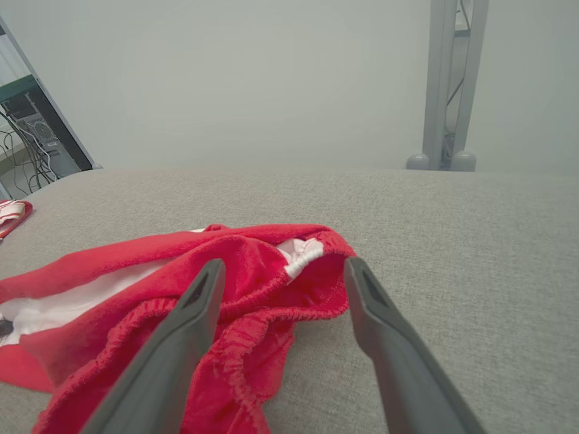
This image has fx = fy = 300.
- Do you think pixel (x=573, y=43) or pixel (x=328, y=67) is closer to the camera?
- Pixel (x=573, y=43).
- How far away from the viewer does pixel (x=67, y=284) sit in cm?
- 16.7 cm.
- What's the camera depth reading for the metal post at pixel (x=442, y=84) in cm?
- 50.2 cm.
